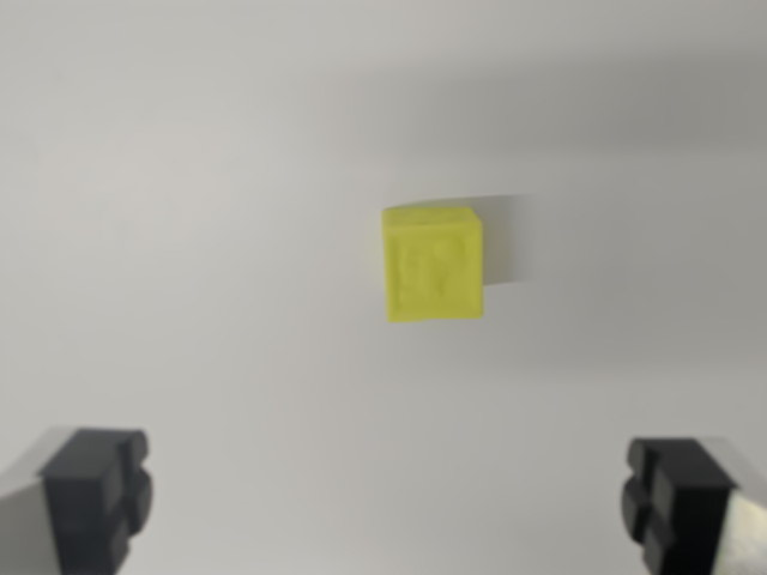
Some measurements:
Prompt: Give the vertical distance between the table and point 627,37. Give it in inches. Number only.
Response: 0.0

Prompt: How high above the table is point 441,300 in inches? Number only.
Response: 2.1

